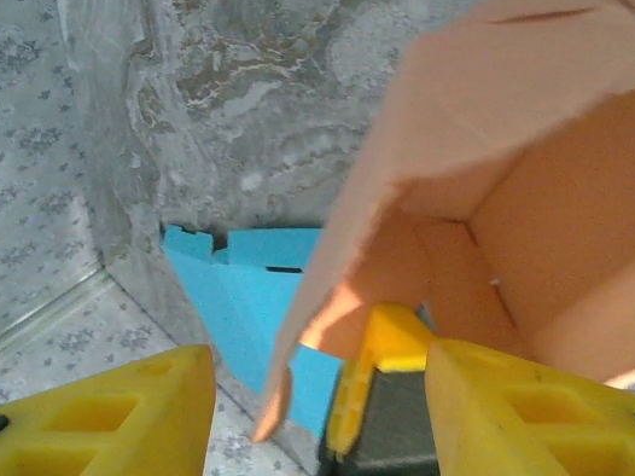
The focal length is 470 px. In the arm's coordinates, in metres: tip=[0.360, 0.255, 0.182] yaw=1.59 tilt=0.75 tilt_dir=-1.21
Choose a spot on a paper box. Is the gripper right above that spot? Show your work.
Paper box: pixel (519, 198)
Where the gripper would land: (581, 81)
Gap right in the image ≈ -0.004 m
Gap up in the image ≈ -0.051 m
Image right, in the arm's axes = (cos(yaw), sin(yaw)) = (cos(1.59), sin(1.59)) = (-0.019, 1.000)
Image up, in the arm's axes = (-sin(yaw), cos(yaw)) = (-1.000, -0.019)
Move = gap right · image right + gap up · image up = -0.004 · (-0.019, 1.000) + (-0.051) · (-1.000, -0.019) = (0.051, -0.003) m
Target = tip + move = (0.360, 0.255) + (0.051, -0.003) = (0.411, 0.252) m
Length of the move = √(0.051² + (-0.003)²) = 0.051 m
Lined up (within 0.02 m)? 0.051 ≥ 0.02, so no
